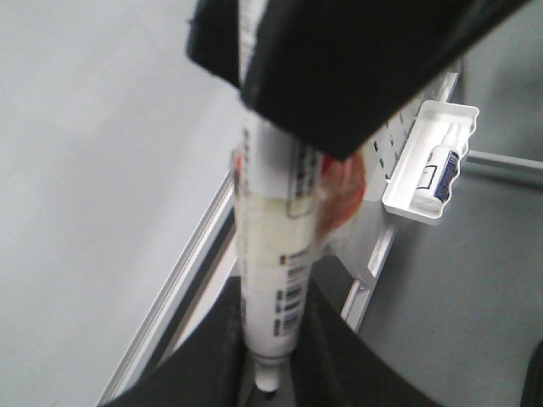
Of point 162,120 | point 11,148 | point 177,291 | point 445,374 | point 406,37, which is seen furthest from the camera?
point 445,374

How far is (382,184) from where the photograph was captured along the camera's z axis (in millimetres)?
599

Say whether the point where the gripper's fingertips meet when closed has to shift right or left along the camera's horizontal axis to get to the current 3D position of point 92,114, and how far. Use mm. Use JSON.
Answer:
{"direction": "left", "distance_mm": 87}

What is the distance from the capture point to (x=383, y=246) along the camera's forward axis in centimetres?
66.6

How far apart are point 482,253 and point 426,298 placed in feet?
0.51

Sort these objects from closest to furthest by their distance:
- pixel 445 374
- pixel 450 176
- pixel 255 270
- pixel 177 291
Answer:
pixel 255 270 < pixel 177 291 < pixel 450 176 < pixel 445 374

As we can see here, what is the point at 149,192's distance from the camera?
0.24m

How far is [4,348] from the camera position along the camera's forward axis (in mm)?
194

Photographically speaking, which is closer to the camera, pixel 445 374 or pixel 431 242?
pixel 445 374

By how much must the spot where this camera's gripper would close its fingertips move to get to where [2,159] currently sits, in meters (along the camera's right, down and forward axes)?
(-0.112, -0.044, 0.059)

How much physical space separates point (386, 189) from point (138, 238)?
1.472 ft

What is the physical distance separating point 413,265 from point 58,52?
892mm

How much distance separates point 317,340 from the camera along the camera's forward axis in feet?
0.27

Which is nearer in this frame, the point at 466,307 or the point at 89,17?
the point at 89,17

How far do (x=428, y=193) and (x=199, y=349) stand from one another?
1.823 ft

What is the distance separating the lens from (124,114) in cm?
21.8

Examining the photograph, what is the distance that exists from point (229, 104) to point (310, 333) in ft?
0.72

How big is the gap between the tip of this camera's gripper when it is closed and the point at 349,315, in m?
0.57

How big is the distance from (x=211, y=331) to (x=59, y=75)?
15.5 centimetres

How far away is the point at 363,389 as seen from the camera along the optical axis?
66 millimetres

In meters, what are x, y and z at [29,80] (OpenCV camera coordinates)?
(-0.102, -0.044, 0.177)

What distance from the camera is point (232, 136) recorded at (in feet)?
0.97

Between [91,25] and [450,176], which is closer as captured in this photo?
[91,25]

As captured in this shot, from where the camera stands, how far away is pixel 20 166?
0.18 meters

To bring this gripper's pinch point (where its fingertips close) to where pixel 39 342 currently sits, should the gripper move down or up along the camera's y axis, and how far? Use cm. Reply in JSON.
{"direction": "down", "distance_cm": 4.4}

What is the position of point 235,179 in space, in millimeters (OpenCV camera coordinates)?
(-6, -1, 64)

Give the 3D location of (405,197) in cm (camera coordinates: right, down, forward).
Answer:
(19.3, 1.6, 60.7)
